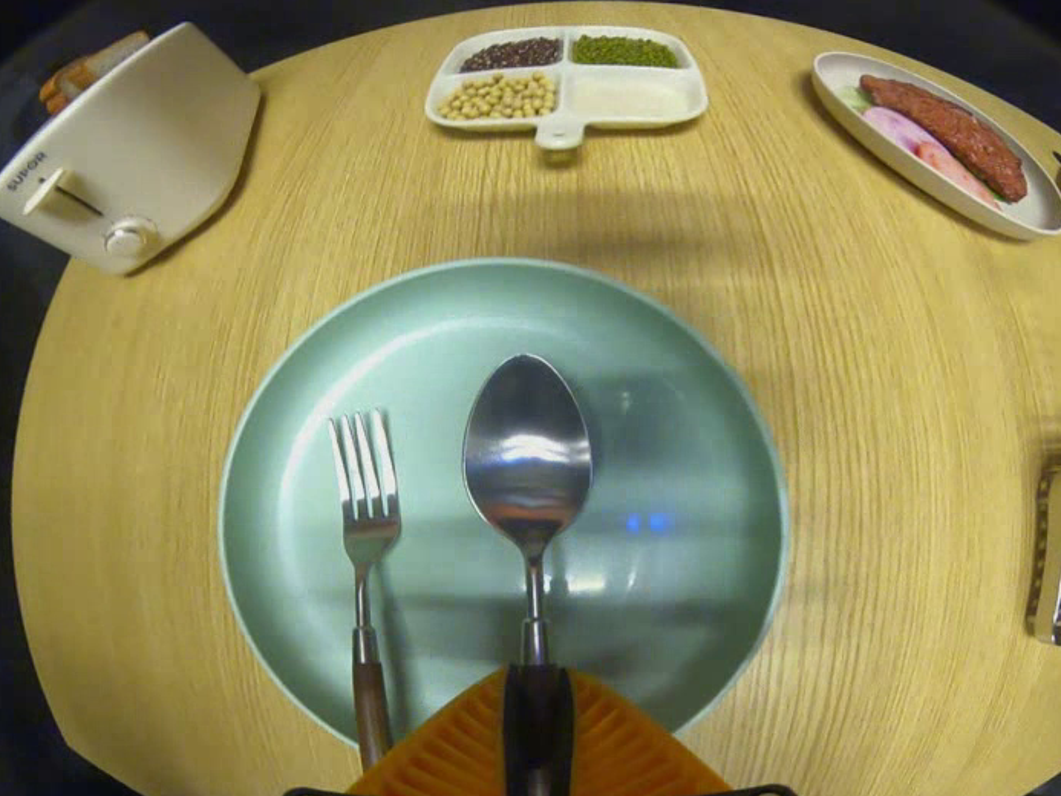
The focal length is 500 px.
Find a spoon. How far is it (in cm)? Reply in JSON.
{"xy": [524, 449], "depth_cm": 16.4}
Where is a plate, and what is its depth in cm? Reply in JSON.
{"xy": [668, 561], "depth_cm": 17.4}
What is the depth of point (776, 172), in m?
0.198
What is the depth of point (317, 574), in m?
0.189
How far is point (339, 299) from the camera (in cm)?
21.6
